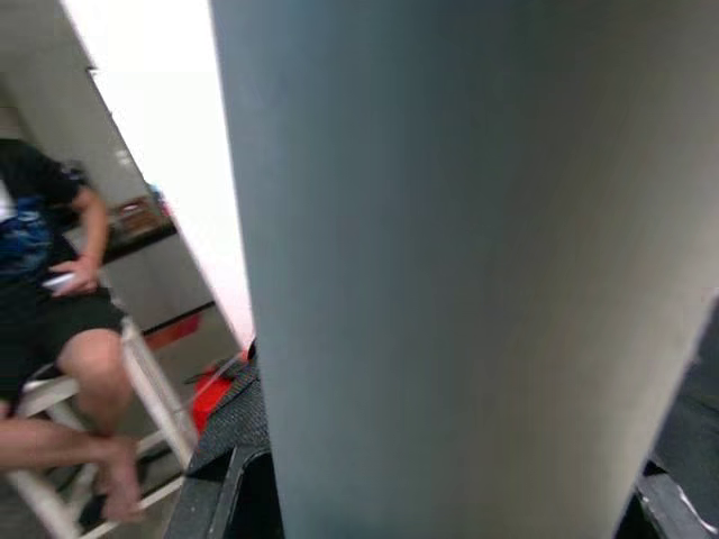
### Tell which is farther away: the spot at pixel column 411, row 464 or the spot at pixel column 214, row 417. Use a full sentence.
Of the two, the spot at pixel column 411, row 464 and the spot at pixel column 214, row 417, the farther is the spot at pixel column 214, row 417.

### Tell which is farther away: the spot at pixel column 292, row 138 or the spot at pixel column 269, row 463. Use a full sentence.
Of the two, the spot at pixel column 292, row 138 and the spot at pixel column 269, row 463, the farther is the spot at pixel column 269, row 463.

### Find the distance between the spot at pixel column 591, row 370 and the camera. Roughly is fine. Use a full sentence.
Judging by eye, the spot at pixel column 591, row 370 is 48 millimeters from the camera.

### Quick one: depth of the spot at pixel column 545, row 194? Roughly is fine. Use a full sentence.
Relative to the camera, the spot at pixel column 545, row 194 sits at a depth of 42 millimeters.

### Depth to the spot at pixel column 443, row 186, please. Roughly is fine. Use a full sentence.
Judging by eye, the spot at pixel column 443, row 186 is 43 millimeters from the camera.

### Between the spot at pixel column 292, row 138 and the spot at pixel column 591, row 370, what's the distance? Roughly is fine. Use a full sentence.
The segment joining the spot at pixel column 292, row 138 and the spot at pixel column 591, row 370 has a length of 39 millimeters.

### What is the distance between the spot at pixel column 269, row 463 and the spot at pixel column 545, row 194, measured point to point? Roughly is fine. Use a full sentence.
The distance from the spot at pixel column 269, row 463 to the spot at pixel column 545, row 194 is 54 millimeters.

